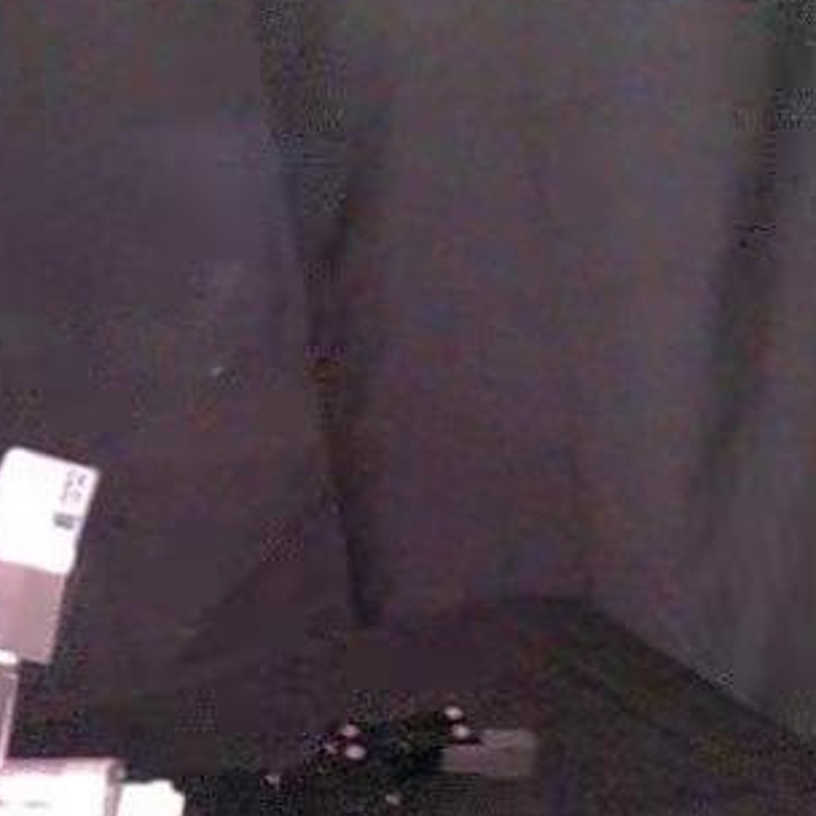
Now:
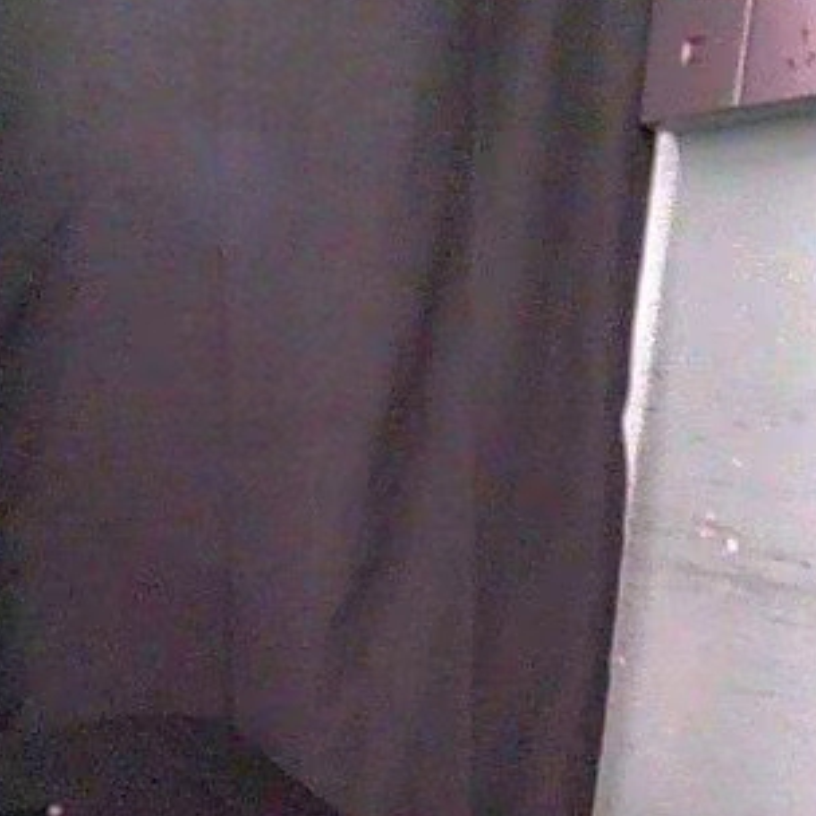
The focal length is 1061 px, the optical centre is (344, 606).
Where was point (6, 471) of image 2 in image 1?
[349, 370]
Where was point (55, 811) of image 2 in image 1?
[453, 713]
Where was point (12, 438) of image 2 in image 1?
[351, 337]
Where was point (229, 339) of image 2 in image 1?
[555, 199]
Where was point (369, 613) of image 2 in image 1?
[725, 467]
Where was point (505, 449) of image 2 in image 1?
out of view
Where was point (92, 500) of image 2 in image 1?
[432, 387]
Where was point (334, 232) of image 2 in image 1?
[659, 58]
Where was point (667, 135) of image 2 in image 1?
out of view
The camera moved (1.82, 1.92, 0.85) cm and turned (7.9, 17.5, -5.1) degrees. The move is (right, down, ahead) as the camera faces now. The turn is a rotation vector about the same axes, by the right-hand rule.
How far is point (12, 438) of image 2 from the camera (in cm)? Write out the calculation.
Same point in image 1: (351, 337)
Lens distortion: small
Without the rotation = (351, 337) rotated by (-7.9, -17.5, 5.1) degrees = (40, 468)
Disparity in y = 468 - 438 = 30 px
Pixels from centre = 468 - 606 = -138 px
Depth = (focal length * move down - pixels from centre * move ahead) / disparity = (1061 * 1.92 - (-138) * 0.85) / 30 = (2037.12 - (-117.3)) / 30 = 2154.42 / 30 = 71.8 cm
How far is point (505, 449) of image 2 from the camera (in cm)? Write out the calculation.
Same point in image 1: out of view, so can't triangulate
Depth ~ 83.5 cm
